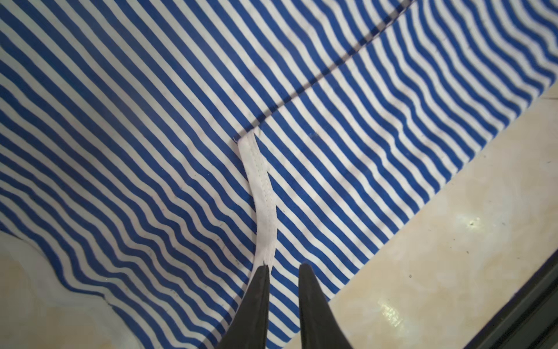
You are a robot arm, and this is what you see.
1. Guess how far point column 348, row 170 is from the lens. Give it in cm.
13.2 cm from the camera.
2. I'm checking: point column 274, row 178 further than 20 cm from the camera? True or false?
False
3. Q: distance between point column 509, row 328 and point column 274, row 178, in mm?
Roughly 232 mm.
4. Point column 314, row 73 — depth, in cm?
12.2 cm.
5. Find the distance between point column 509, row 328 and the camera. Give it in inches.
Depth: 6.4 in.
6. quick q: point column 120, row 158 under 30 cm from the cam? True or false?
True
